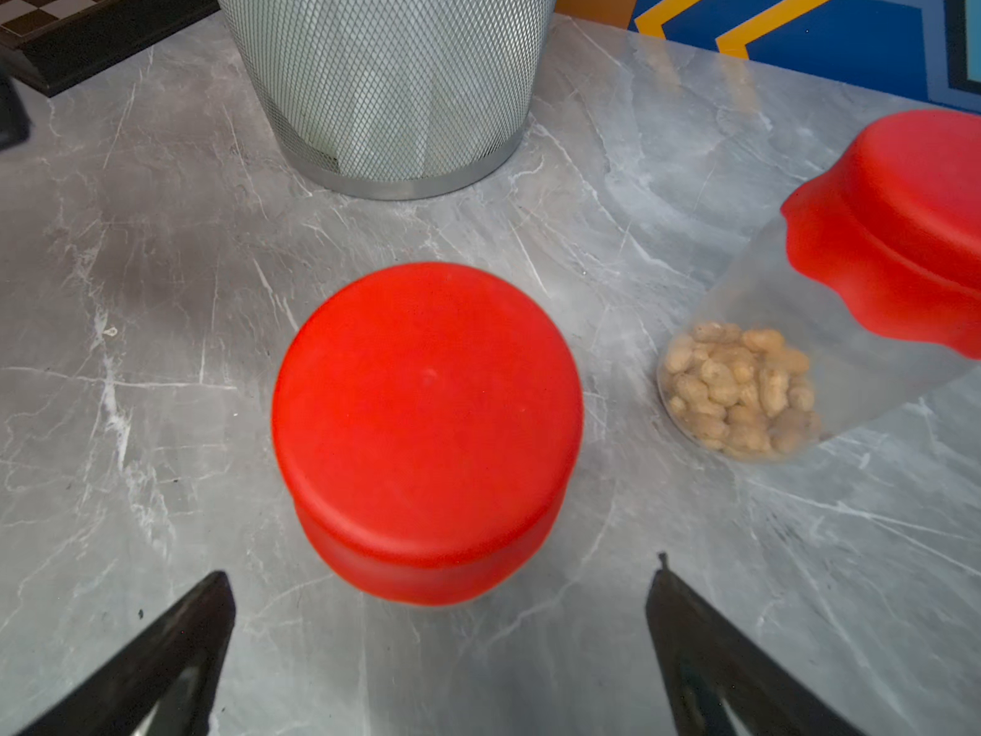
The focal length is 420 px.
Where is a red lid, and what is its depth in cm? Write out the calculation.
Position in the image: (430, 409)
Edges: (277, 383), (567, 478)
Size in pixels = sqrt((567 - 277)^2 + (478 - 383)^2) = 305 px
Physical size: about 6.3 cm
Distance from the camera = focal length * physical size / size in pixels = 420 * 6.3 / 305 = 8.7 cm
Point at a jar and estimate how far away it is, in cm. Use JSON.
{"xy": [887, 286], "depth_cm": 11.7}
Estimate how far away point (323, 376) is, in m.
0.089
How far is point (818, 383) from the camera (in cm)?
15.1
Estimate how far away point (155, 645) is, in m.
0.071
